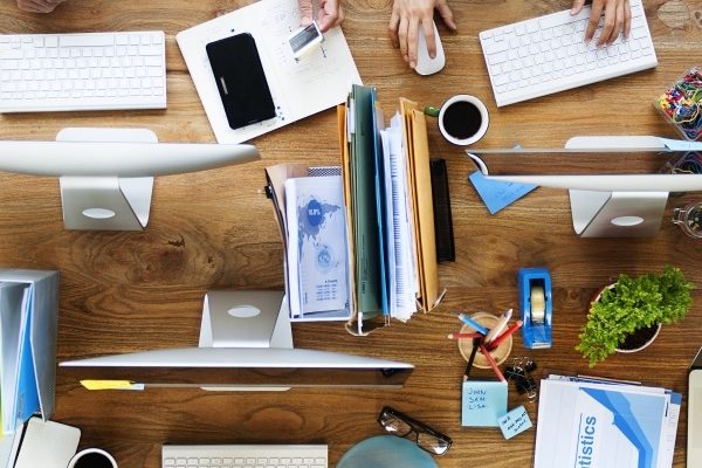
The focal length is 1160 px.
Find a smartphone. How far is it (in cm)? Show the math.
Location: (241, 80)
Endpoints: (227, 38), (254, 123)
Size in the image = √((254 − 227)² + (123 − 38)²) = 89 px
Physical size ≈ 15.0 cm
Depth = focal length × physical size / size in the image = 1160 × 15.0 / 89 = 195.5 cm
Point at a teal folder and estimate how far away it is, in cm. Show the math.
Location: (365, 204)
Endpoints: (360, 87), (370, 311)
Size in the image = √((370 − 360)² + (311 − 87)²) = 224 px
Physical size ≈ 33.1 cm
Depth = focal length × physical size / size in the image = 1160 × 33.1 / 224 = 171.4 cm
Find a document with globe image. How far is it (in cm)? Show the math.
Location: (316, 245)
Endpoints: (314, 177), (318, 312)
Size in the image = √((318 − 314)² + (312 − 177)²) = 135 px
Physical size ≈ 21.4 cm
Depth = focal length × physical size / size in the image = 1160 × 21.4 / 135 = 183.9 cm
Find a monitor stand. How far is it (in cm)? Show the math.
Location: (105, 190)
Endpoints: (104, 229), (108, 129)
Size in the image = √((108 − 104)² + (229 − 129)²) = 100 px
Physical size ≈ 16.4 cm
Depth = focal length × physical size / size in the image = 1160 × 16.4 / 100 = 190.2 cm
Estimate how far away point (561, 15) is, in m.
1.957
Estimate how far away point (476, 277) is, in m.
1.981
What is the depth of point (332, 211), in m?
1.833
